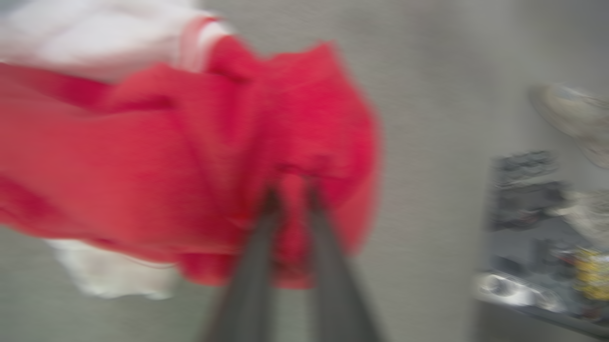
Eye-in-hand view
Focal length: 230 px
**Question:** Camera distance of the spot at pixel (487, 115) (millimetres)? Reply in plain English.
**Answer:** Looks like 221 millimeters.

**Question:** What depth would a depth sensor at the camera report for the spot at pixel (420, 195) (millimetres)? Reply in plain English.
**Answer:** About 185 millimeters.

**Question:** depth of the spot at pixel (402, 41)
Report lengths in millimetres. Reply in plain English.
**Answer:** 226 millimeters, roughly.

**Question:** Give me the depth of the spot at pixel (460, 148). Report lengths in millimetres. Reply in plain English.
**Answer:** Roughly 205 millimeters.

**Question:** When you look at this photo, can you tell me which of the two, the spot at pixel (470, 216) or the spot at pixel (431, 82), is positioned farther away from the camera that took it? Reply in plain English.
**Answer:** It's the spot at pixel (431, 82).

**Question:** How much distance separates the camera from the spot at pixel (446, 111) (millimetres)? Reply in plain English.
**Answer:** Around 212 millimeters.

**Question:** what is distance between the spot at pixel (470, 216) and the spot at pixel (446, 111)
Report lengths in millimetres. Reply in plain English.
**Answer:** That's roughly 96 millimeters.

